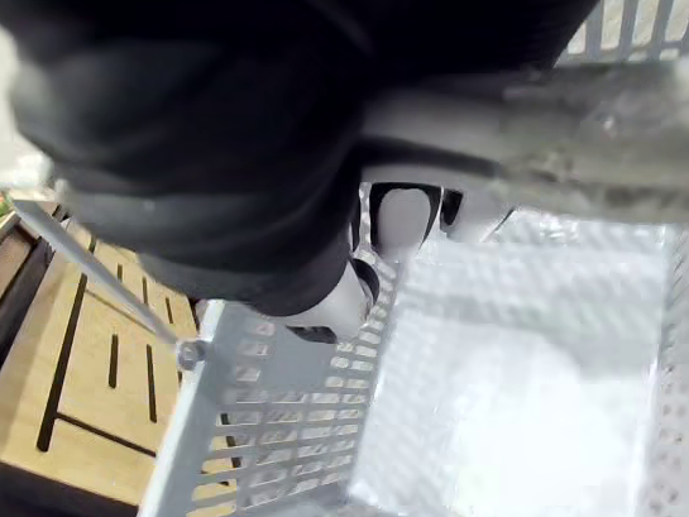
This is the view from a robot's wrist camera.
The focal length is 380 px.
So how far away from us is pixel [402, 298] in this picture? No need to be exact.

345 mm

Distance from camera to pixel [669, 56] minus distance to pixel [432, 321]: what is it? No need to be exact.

-145 mm

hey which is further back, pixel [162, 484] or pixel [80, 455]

Pixel [80, 455]

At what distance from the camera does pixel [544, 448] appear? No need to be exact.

266 mm

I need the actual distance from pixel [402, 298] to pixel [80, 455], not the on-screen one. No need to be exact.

522 mm

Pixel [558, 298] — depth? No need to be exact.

285 mm

